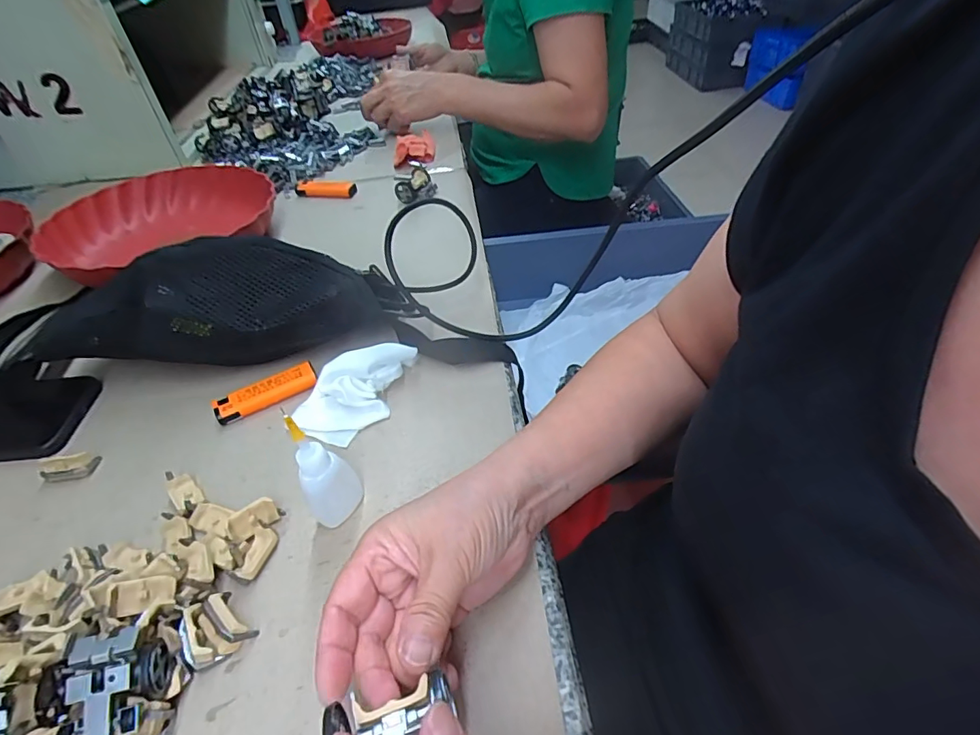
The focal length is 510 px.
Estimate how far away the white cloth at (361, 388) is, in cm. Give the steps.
Edge pixels: (393, 342), (325, 443)
True size ≈ 9.5 cm
Apparent size = √((393 - 325)² + (443 - 342)²) = 122 px
Depth = focal length × true size / apparent size = 510 × 9.5 / 122 = 39.7 cm
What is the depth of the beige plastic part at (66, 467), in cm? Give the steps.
Edge pixels: (39, 472), (101, 462)
True size ≈ 4.7 cm
Apparent size = √((101 - 39)² + (472 - 462)²) = 63 px
Depth = focal length × true size / apparent size = 510 × 4.7 / 63 = 38.0 cm
